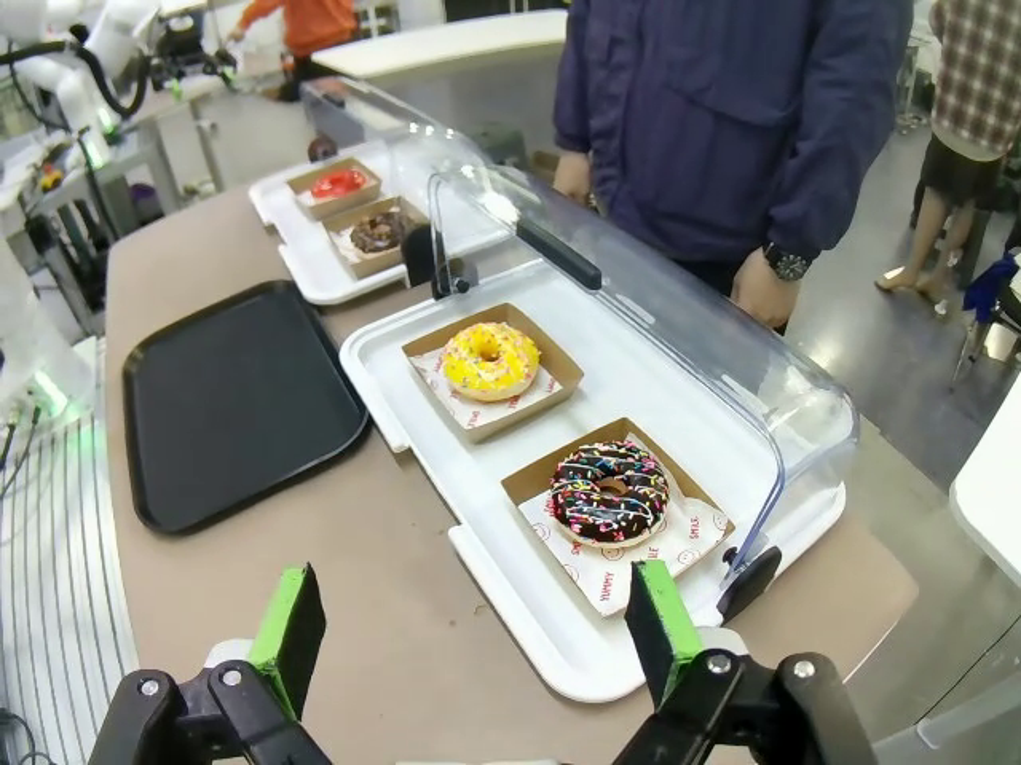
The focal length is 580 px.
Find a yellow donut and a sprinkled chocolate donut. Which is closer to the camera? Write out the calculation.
Yellow donut: at (490, 359), depth ≈ 57.7 cm
Sprinkled chocolate donut: at (608, 490), depth ≈ 43.9 cm
Comparison: 43.9 < 57.7
Closer to the camera: sprinkled chocolate donut
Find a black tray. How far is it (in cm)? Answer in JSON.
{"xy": [243, 402], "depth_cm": 59.7}
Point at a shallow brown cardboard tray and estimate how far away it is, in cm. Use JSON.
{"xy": [554, 357], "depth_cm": 55.9}
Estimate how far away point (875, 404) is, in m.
1.46
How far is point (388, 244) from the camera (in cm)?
73.0
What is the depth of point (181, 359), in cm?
65.2
